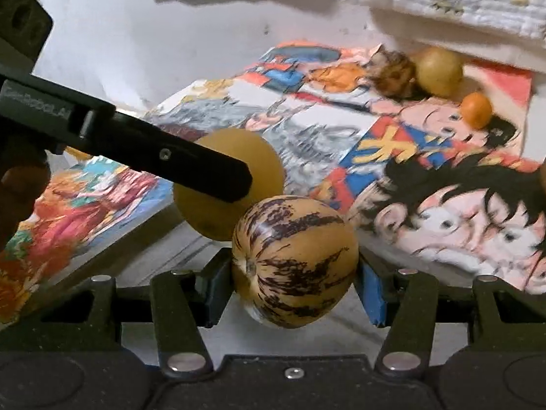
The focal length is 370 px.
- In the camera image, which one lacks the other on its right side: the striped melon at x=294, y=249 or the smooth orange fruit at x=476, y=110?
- The smooth orange fruit
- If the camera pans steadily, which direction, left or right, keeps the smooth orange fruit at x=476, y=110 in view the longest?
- Right
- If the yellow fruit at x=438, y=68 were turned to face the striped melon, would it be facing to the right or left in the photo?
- Left
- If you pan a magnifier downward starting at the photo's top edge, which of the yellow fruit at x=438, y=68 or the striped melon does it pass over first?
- The yellow fruit
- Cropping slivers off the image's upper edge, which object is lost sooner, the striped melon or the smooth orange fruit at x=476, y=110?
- The smooth orange fruit
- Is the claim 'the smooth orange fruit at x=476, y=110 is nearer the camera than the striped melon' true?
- No
